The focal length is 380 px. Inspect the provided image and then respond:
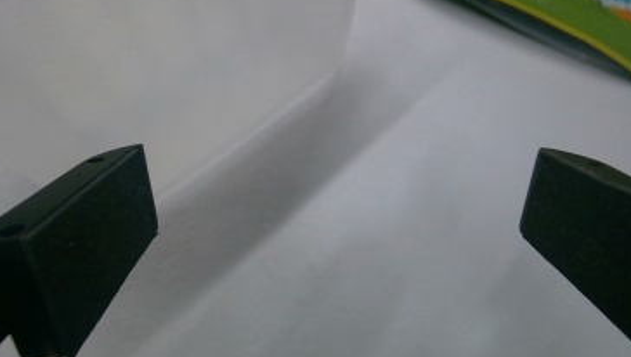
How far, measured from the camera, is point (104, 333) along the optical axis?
0.396 ft

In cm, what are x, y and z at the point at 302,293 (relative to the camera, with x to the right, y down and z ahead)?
(-0.4, 3.8, 12.6)

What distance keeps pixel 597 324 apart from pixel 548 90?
100 mm

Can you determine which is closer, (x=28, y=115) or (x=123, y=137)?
(x=28, y=115)

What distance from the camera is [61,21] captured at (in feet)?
0.25

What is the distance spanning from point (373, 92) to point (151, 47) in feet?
0.33

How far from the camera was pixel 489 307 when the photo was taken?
12.3cm

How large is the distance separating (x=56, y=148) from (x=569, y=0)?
0.21 meters

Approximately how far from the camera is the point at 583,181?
0.248ft

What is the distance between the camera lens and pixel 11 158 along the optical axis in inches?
3.54

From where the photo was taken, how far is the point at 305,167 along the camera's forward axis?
5.89 inches

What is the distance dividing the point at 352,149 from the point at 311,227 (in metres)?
0.04

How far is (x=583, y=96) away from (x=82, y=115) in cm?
19.4

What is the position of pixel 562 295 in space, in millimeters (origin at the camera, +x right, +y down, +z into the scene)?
(81, 38, 124)

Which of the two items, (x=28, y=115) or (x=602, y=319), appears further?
(x=602, y=319)

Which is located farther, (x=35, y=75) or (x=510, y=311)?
(x=510, y=311)

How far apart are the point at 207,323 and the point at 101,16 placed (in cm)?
9.3

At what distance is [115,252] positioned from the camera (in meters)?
0.07

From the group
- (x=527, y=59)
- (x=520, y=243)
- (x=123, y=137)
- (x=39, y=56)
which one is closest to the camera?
(x=39, y=56)

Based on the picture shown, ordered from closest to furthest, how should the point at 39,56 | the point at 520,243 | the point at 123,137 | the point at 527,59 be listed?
the point at 39,56
the point at 123,137
the point at 520,243
the point at 527,59

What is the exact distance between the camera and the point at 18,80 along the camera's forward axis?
79mm

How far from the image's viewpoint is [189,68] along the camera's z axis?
0.360 feet

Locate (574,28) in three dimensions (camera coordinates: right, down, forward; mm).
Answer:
(117, -68, 167)
